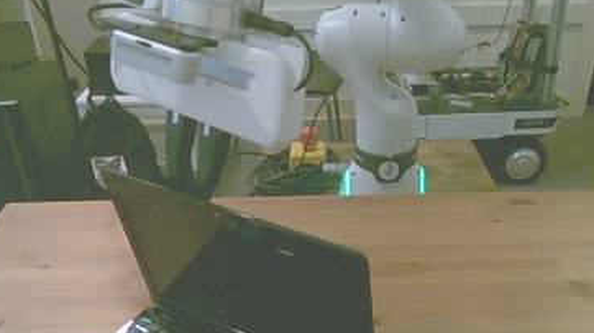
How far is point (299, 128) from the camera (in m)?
0.519
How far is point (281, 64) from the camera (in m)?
0.483
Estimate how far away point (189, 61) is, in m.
0.537
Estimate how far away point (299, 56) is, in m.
0.486
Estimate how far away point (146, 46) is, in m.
0.561
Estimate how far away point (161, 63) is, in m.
0.553
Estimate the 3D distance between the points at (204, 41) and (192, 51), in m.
0.026
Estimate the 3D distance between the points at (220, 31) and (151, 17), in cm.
7.5
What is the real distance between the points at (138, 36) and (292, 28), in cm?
15.9
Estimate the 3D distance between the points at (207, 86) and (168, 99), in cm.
4.9
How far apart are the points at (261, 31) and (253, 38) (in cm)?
0.9
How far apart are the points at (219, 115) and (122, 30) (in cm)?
12.7
